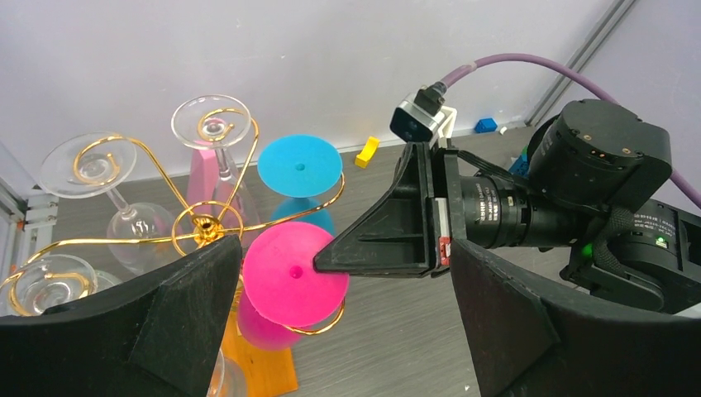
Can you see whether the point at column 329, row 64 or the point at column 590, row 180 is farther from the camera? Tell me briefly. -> The point at column 329, row 64 is the farther one.
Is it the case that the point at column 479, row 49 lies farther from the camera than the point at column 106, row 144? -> Yes
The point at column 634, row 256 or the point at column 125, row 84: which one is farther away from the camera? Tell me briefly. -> The more distant is the point at column 125, row 84.
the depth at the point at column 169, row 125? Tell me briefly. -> About 61.9 cm.
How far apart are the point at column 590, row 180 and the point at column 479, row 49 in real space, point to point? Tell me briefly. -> approx 59.3 cm
